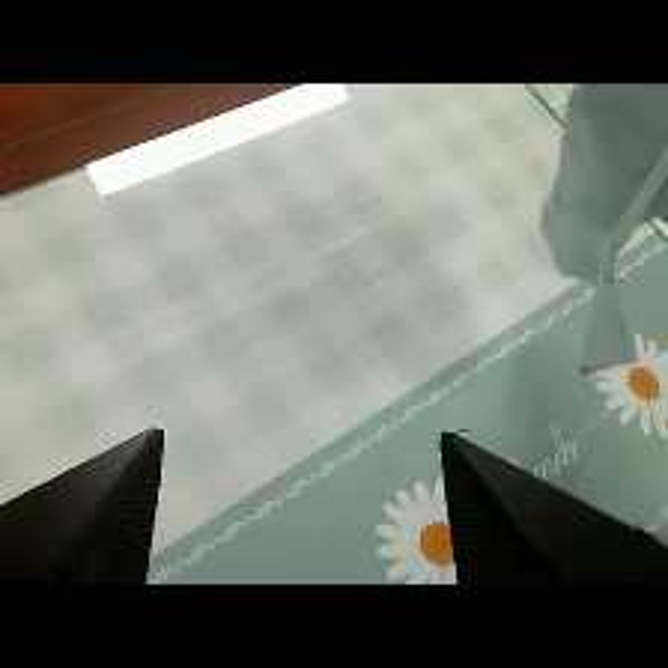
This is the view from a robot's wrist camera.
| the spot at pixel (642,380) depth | 78.4 cm |
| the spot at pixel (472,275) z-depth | 78.4 cm |
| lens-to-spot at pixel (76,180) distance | 70.3 cm |
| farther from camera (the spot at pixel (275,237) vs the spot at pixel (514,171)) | the spot at pixel (514,171) |
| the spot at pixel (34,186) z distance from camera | 68.9 cm |
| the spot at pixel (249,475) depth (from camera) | 62.9 cm |
